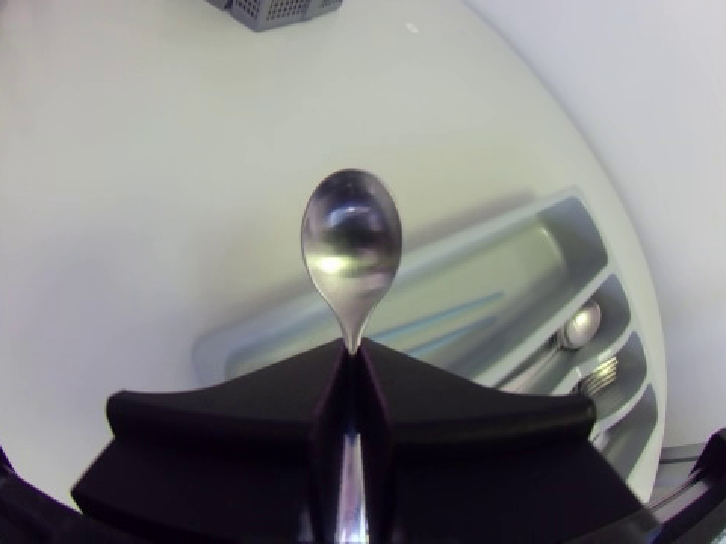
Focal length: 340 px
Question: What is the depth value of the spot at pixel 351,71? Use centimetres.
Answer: 30.5 centimetres

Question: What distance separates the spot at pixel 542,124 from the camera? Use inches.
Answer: 16.8 inches

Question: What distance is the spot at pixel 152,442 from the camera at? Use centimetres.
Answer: 3.9 centimetres

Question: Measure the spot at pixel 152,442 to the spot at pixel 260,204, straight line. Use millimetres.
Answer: 201 millimetres

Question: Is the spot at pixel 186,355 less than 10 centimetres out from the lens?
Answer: No

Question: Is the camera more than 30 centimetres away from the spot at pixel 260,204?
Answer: No

